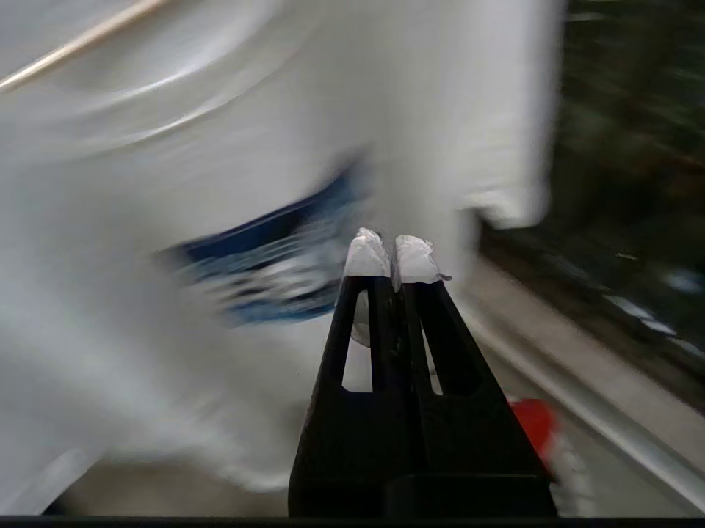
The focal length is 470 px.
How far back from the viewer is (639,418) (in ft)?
2.90

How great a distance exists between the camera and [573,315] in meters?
0.99

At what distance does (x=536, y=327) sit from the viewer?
3.305 ft

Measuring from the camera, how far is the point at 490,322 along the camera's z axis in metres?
1.11

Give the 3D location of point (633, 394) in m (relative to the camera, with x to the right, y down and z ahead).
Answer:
(0.537, 0.251, 0.904)

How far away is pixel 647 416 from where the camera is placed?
0.88 meters

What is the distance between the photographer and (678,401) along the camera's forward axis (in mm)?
879

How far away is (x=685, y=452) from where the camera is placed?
83.9 centimetres

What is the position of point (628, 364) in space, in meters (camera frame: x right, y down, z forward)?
(0.546, 0.198, 0.933)

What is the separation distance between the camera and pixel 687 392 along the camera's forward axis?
86.9 centimetres

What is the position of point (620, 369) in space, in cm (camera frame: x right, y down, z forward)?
(52.8, 20.9, 93.3)

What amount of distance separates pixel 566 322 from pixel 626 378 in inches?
6.02

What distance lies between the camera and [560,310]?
100.9cm
